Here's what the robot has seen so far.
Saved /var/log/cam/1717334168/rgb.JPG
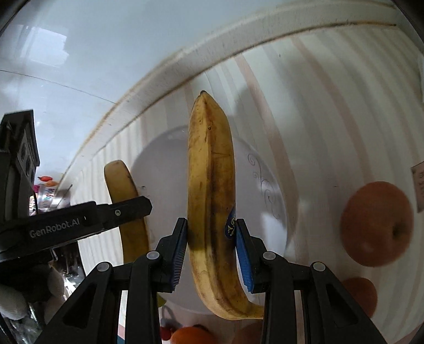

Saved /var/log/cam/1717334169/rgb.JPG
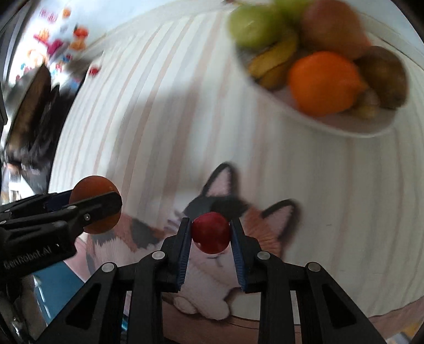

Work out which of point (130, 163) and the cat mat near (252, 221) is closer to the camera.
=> cat mat near (252, 221)
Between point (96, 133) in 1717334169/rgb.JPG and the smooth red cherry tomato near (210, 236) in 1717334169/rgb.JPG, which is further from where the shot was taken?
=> point (96, 133) in 1717334169/rgb.JPG
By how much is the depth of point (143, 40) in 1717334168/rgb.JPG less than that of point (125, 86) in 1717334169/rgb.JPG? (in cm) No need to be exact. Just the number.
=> 9
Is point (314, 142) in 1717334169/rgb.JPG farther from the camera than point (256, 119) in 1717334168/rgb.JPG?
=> no
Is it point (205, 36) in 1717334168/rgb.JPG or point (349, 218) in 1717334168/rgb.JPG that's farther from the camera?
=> point (205, 36) in 1717334168/rgb.JPG
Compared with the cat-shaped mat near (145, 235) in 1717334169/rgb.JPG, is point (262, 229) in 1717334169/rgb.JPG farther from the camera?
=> no
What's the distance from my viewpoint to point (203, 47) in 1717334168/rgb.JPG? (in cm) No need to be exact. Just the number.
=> 17
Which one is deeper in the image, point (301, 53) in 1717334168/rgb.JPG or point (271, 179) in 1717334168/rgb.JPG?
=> point (301, 53) in 1717334168/rgb.JPG
